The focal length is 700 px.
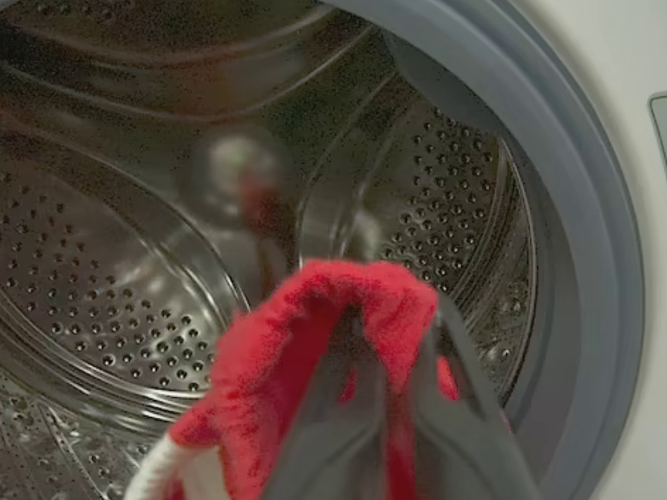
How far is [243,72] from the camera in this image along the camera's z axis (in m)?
0.48

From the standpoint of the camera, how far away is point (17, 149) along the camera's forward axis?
0.50 m

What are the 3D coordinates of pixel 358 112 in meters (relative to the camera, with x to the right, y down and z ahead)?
(0.018, -0.100, 0.506)

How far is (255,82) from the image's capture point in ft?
1.59

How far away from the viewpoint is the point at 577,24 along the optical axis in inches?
8.17

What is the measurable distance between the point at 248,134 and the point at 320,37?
93mm

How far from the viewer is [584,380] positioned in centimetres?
26.1

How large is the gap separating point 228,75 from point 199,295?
0.585 ft

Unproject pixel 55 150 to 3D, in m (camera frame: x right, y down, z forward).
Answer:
(-0.194, -0.070, 0.506)

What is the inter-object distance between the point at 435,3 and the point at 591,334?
135mm

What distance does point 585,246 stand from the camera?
0.780 feet

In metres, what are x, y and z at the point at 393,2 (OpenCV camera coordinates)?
(0.017, -0.071, 0.195)

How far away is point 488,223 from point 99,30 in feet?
1.03

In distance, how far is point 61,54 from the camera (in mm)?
472

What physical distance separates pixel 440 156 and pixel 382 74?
81 mm

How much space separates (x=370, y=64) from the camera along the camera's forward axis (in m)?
0.49

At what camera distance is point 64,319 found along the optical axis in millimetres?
537
